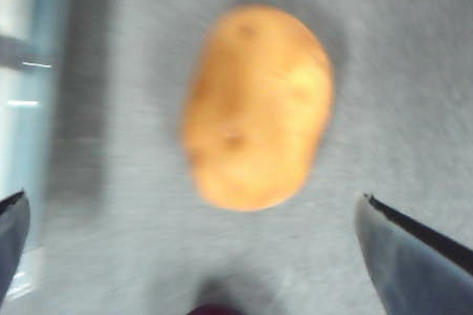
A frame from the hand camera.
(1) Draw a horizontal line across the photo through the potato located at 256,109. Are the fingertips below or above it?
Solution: below
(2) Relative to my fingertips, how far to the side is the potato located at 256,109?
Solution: right 23 mm
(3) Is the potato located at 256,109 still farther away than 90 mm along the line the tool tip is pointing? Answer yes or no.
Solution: no
